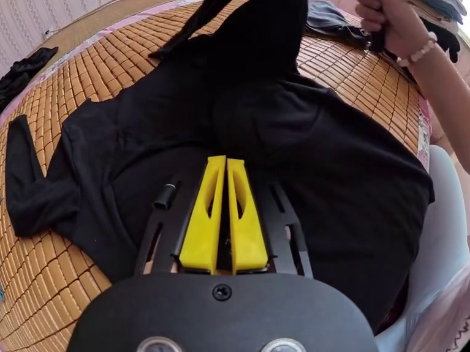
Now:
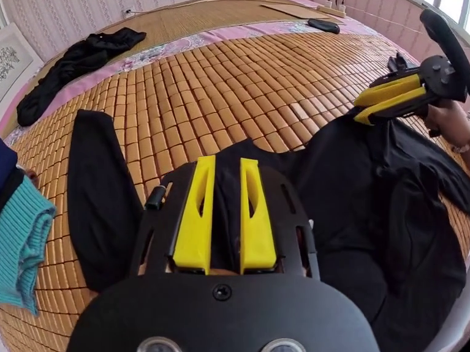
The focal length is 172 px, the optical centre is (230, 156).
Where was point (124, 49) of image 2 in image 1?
[40, 67]
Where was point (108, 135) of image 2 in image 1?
[23, 128]
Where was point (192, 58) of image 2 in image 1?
[84, 54]
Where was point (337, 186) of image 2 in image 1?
[169, 101]
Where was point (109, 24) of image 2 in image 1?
[33, 49]
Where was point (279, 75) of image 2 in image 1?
[145, 42]
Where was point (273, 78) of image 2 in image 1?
[139, 46]
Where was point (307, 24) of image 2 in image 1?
out of view
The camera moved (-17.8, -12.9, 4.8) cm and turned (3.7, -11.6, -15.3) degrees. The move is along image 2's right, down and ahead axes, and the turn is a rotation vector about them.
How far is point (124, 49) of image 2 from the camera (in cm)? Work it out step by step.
Same point in image 1: (40, 67)
Lens distortion: too large to triangulate
Depth by eye ≈ 51.4 cm
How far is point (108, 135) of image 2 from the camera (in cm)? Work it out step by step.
Same point in image 1: (23, 128)
Lens distortion: too large to triangulate
Depth by eye ≈ 26.2 cm
